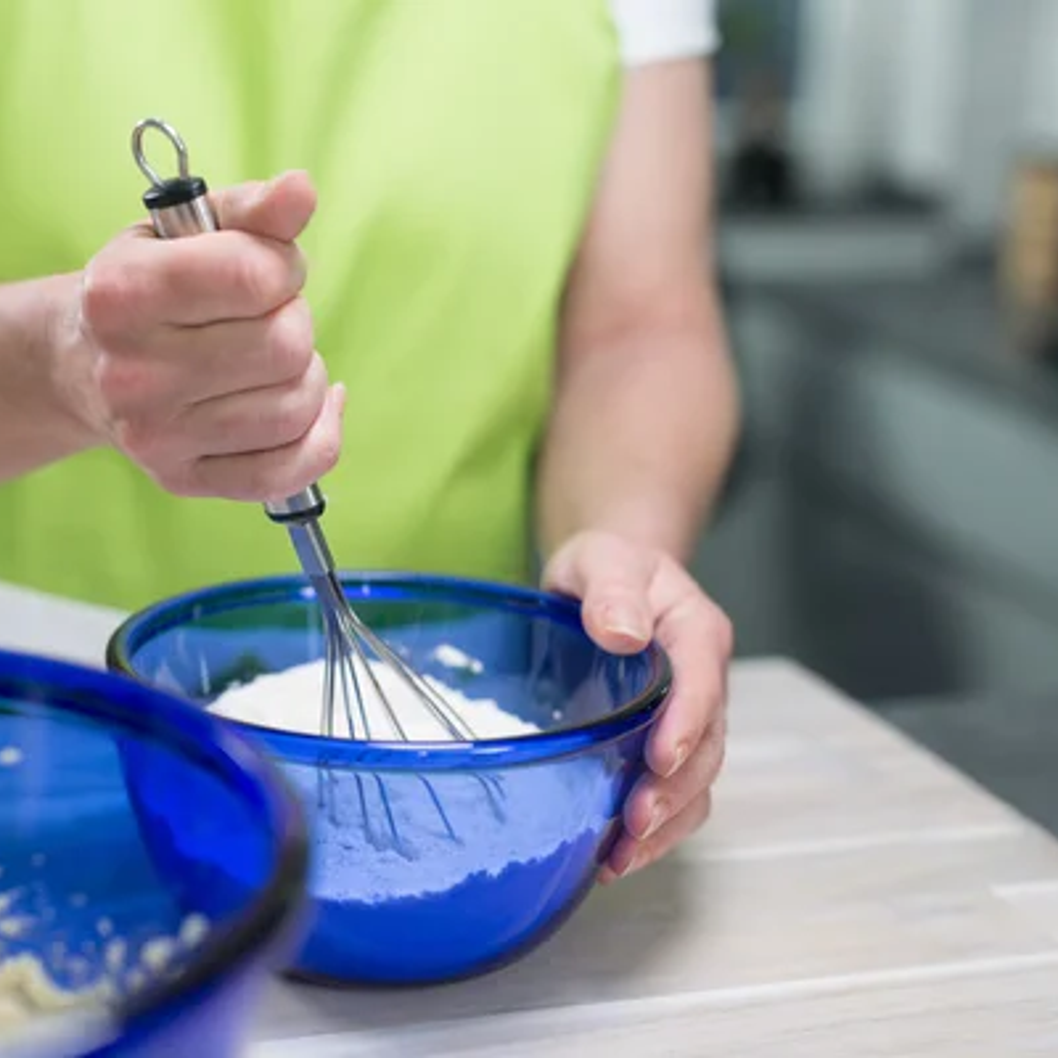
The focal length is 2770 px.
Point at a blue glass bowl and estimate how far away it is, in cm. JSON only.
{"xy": [485, 786], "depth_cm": 88.8}
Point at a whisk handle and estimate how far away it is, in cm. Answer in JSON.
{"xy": [181, 223], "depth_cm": 90.7}
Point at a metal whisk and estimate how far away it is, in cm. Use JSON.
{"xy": [318, 564], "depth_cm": 98.3}
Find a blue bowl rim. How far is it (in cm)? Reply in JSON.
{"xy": [398, 747], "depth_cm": 87.5}
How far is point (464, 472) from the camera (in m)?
1.314
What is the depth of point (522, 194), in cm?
128.4
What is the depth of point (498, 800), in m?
0.893
